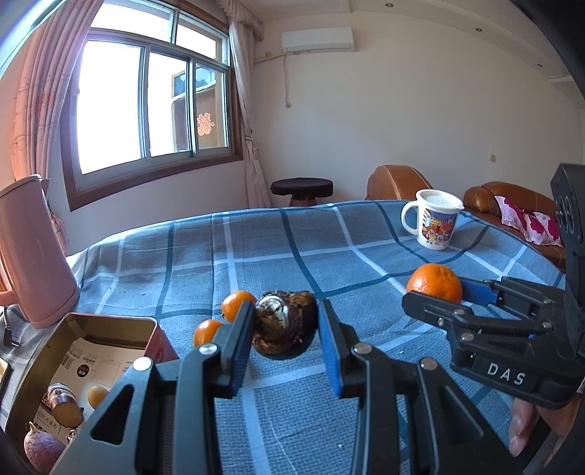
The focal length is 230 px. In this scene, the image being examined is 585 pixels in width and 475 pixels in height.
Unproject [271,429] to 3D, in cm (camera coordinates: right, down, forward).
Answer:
(-1.1, 13.1, 12.4)

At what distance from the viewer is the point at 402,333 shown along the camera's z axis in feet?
0.659

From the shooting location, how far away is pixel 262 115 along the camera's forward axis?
2.224m

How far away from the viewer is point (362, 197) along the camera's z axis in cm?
235.7

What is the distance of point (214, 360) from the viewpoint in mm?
72

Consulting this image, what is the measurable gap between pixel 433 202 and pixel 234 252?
1.222 feet

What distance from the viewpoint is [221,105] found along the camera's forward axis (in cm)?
185.8

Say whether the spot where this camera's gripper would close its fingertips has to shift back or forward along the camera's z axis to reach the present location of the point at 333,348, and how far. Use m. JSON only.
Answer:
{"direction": "back", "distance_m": 0.050}

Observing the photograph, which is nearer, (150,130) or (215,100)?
(150,130)

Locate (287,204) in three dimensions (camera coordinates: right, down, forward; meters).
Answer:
(0.013, -0.517, 2.477)

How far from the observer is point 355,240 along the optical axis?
0.395m

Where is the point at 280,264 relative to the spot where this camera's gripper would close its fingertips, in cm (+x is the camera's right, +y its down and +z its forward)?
(-0.8, -1.3, 20.9)

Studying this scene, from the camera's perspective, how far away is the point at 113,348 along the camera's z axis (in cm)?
17.8

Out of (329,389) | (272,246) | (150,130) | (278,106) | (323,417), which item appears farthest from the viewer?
(278,106)

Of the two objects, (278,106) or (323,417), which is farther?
(278,106)

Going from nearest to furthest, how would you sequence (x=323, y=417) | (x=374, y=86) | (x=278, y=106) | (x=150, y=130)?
(x=323, y=417) → (x=150, y=130) → (x=374, y=86) → (x=278, y=106)

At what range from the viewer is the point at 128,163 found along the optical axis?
3.310ft

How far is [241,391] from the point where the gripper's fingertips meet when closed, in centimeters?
9.2

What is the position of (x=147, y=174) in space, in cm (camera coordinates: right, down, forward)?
(-84.6, -46.2, 112.0)

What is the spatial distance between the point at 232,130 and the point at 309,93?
3.109 feet

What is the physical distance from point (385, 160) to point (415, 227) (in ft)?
6.809

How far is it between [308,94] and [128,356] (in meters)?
2.617

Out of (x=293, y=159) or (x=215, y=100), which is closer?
(x=215, y=100)

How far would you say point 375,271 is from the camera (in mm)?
311

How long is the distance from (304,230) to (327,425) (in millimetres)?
316

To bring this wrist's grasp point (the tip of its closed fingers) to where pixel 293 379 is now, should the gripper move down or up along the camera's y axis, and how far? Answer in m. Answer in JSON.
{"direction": "down", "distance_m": 0.074}

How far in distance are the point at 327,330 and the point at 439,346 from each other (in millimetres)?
170
